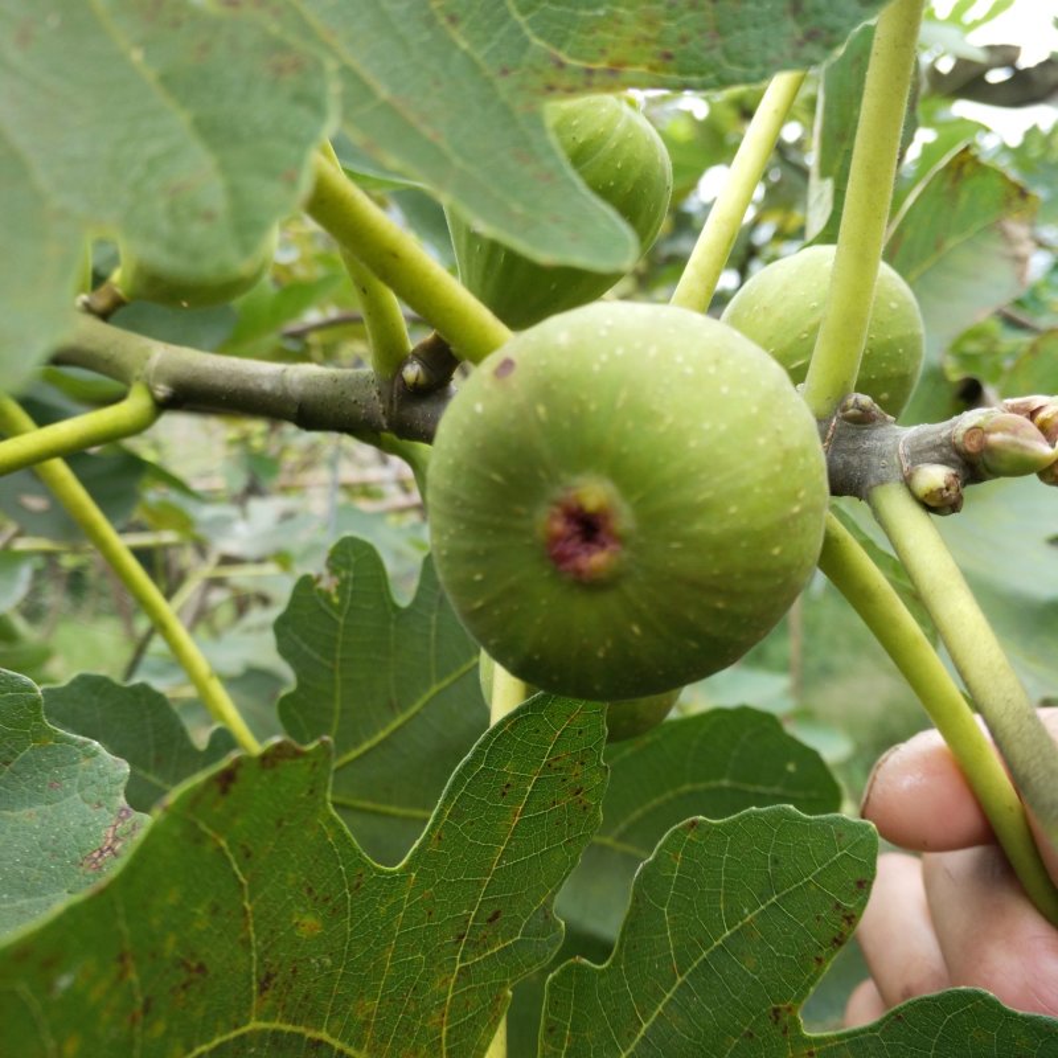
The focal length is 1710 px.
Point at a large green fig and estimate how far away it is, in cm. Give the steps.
Pixel: (626, 500)
Edge pixels: (467, 627), (784, 373)
Size in the image = sqrt((784 - 467)^2 + (627 - 373)^2) = 406 px
True size: about 4.8 cm
Distance from the camera = focal length * true size / size in the image = 1710 * 4.8 / 406 = 20.2 cm
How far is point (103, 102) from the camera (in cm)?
17.7
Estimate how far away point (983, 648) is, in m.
0.220
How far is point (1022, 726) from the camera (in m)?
0.219
